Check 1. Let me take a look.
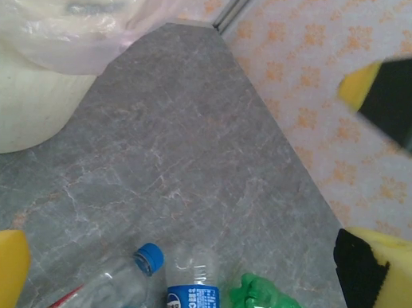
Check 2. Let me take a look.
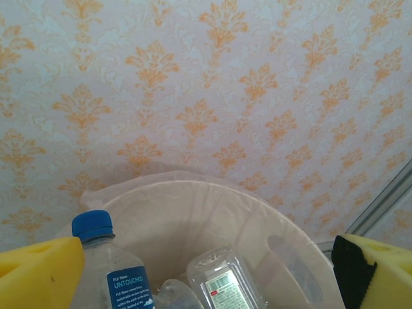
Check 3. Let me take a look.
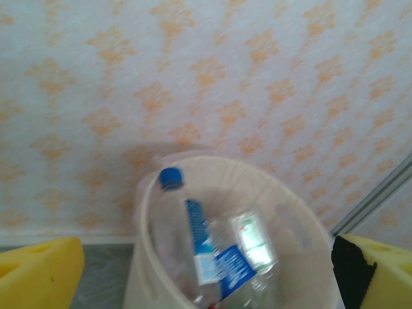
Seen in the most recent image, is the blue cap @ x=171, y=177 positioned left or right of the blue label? Left.
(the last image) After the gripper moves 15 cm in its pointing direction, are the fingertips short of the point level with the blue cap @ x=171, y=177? Yes.
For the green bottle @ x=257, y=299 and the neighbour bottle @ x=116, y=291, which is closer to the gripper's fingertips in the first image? The neighbour bottle.
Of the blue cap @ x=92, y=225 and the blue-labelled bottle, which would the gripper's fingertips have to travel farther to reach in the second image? The blue cap.
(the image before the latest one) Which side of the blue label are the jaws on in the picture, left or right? Right.
